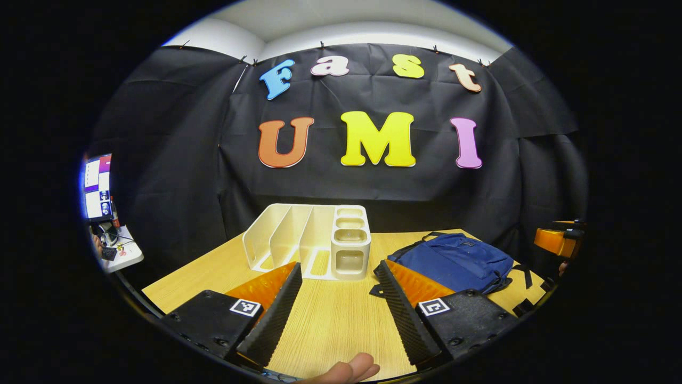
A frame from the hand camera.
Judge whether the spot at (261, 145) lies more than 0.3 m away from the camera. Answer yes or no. yes
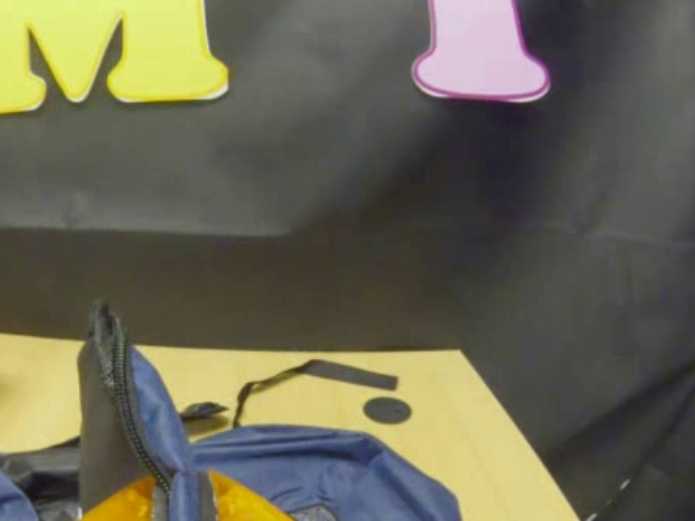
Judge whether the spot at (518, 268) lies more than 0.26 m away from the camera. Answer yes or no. yes
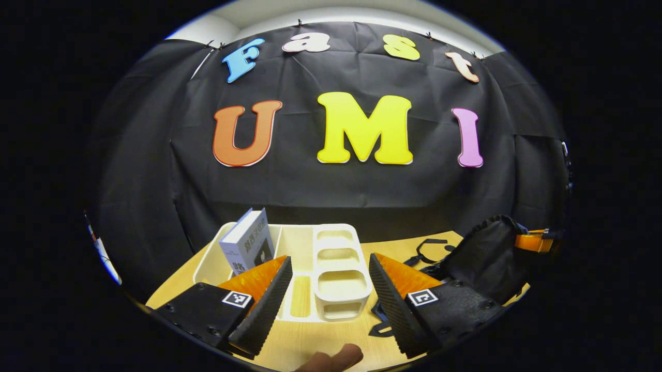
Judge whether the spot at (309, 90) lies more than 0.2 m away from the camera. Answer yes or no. yes
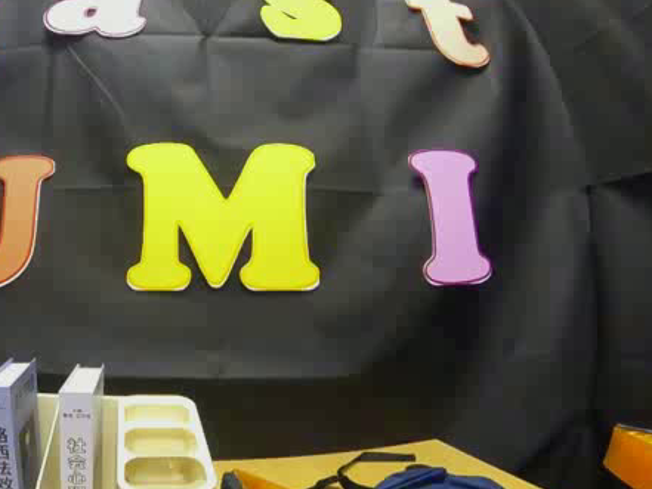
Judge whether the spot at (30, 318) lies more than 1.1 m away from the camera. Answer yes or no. no
